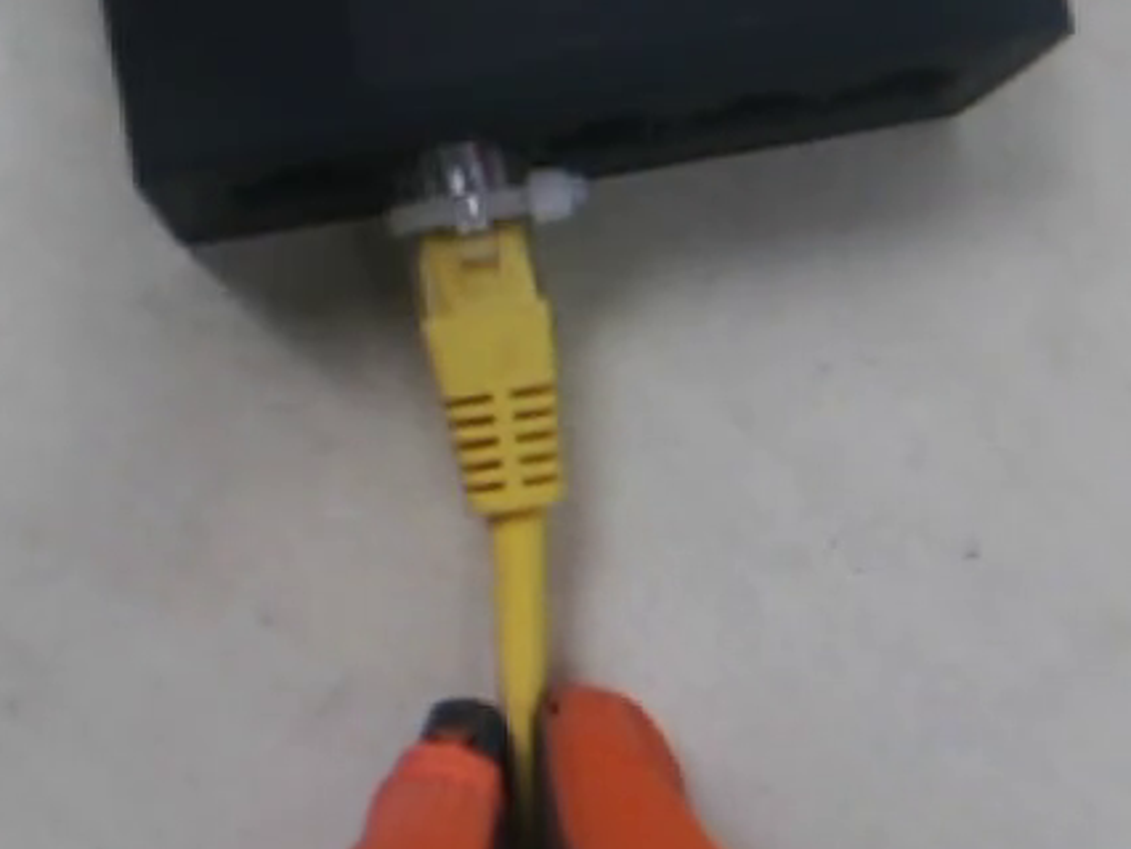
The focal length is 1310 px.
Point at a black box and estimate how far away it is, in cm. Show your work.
Pixel: (322, 22)
Opposite edges: (115, 53), (1042, 53)
Span in pixels = 1042 - 115 = 927 px
True span ≈ 7.9 cm
Distance from the camera = focal length × true span / span in pixels = 1310 × 7.9 / 927 = 11.2 cm
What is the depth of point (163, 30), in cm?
10.3
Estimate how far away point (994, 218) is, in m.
0.14
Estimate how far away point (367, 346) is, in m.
0.13
